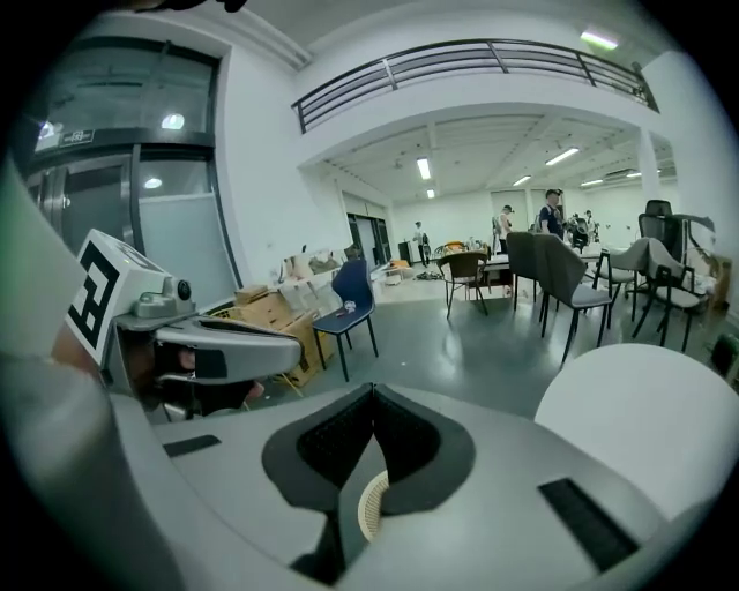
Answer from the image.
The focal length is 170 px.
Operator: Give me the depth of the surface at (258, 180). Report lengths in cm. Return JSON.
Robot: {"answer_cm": 171.1}
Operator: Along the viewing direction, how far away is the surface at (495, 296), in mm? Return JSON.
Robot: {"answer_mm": 2113}
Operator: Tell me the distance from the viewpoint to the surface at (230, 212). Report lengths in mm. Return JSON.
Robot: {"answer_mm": 1508}
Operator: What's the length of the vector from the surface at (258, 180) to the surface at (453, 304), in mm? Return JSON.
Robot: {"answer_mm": 2998}
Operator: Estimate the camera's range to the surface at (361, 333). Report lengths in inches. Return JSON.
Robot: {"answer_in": 80.6}
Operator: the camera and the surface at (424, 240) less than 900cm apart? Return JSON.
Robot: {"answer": true}
